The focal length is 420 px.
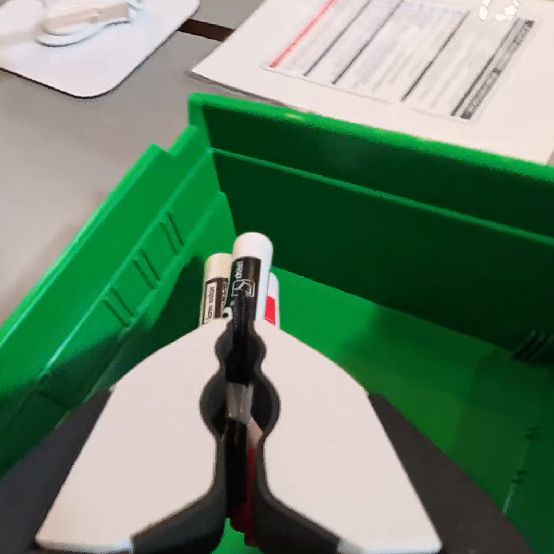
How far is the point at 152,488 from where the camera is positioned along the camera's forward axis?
66 mm

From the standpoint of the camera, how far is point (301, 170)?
0.682 ft

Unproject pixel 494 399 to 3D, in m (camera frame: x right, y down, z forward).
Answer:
(0.108, 0.064, 0.215)

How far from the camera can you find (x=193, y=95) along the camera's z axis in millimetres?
206

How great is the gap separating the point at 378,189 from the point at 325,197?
27 millimetres

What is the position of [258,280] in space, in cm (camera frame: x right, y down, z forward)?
(-0.9, 0.3, 17.5)

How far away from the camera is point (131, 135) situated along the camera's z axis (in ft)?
1.19

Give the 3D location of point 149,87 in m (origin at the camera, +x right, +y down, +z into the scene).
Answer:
(-0.116, -0.161, 0.396)

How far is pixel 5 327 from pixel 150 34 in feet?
1.25

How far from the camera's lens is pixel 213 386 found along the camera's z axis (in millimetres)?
95

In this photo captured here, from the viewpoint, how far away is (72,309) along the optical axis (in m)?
0.17

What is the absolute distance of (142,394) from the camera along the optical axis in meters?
0.09

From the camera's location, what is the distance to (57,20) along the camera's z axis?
0.45 m

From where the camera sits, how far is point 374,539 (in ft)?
0.20

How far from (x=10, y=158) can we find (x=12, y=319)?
0.921 ft
